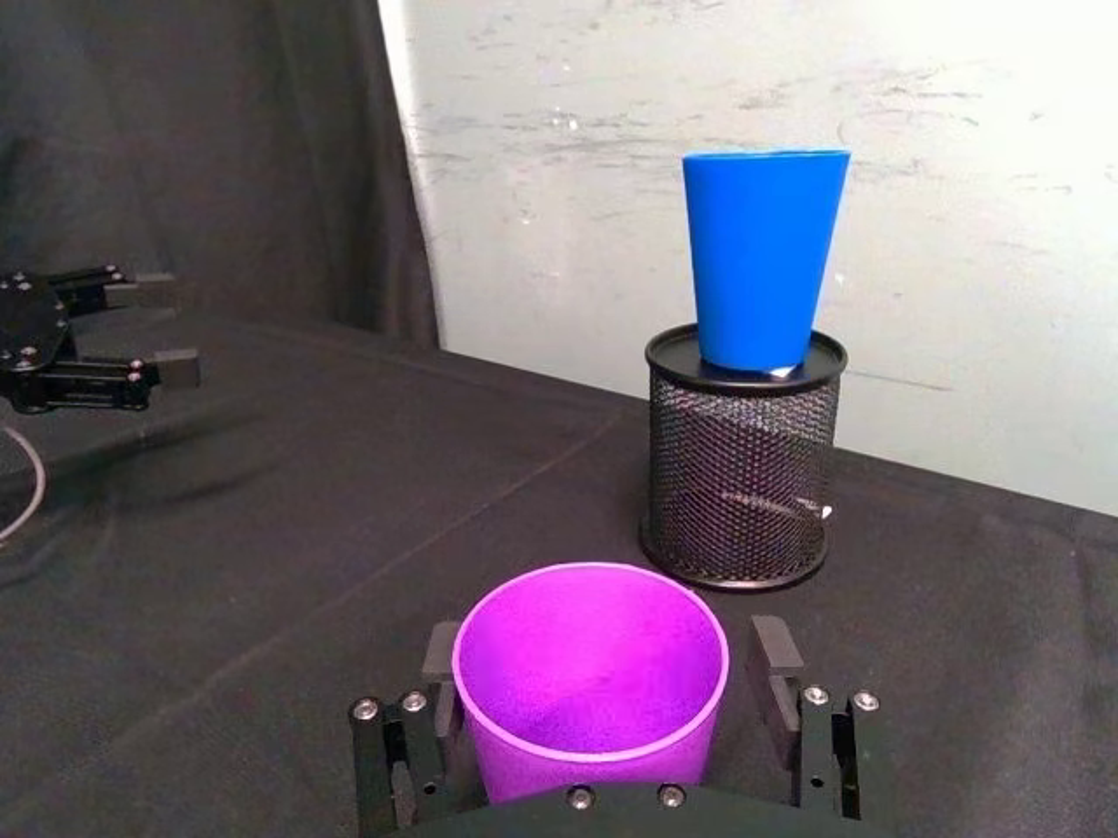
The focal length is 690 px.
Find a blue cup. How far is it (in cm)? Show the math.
Pixel: (762, 208)
Edges: (766, 152), (766, 370)
Size in the image = 370 - 152 = 218 px
Actual size ~ 8.5 cm
Distance from the camera = focal length * actual size / size in the image = 690 * 8.5 / 218 = 26.9 cm
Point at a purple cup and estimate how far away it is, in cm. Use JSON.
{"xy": [591, 664], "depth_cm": 19.4}
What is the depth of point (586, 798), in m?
0.10
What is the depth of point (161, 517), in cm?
38.3
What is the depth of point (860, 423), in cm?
69.9
